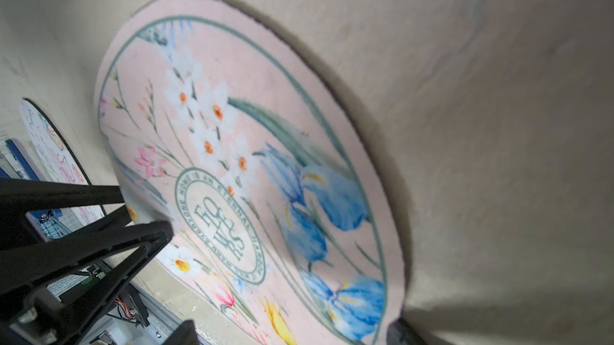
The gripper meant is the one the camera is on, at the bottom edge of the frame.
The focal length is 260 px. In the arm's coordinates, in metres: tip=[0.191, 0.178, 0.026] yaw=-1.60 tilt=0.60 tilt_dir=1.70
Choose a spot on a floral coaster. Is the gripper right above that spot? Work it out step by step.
Floral coaster: pixel (239, 155)
Going straight down, the gripper lands at: (323, 296)
Gap right in the picture ≈ -0.038 m
Gap up in the picture ≈ 0.051 m
Picture right, in the arm's axes = (cos(yaw), sin(yaw)) = (cos(-1.60), sin(-1.60)) = (-0.029, -1.000)
Picture up, in the arm's axes = (-sin(yaw), cos(yaw)) = (1.000, -0.029)
Move = gap right × picture right + gap up × picture up = -0.038 × (-0.029, -1.000) + 0.051 × (1.000, -0.029) = (0.052, 0.037) m
Goal = tip + move = (0.191, 0.178) + (0.052, 0.037) = (0.243, 0.215) m
Length of the move = √(0.052² + 0.037²) = 0.064 m
Lined up (within 0.02 m)? 0.064 ≥ 0.02, so no
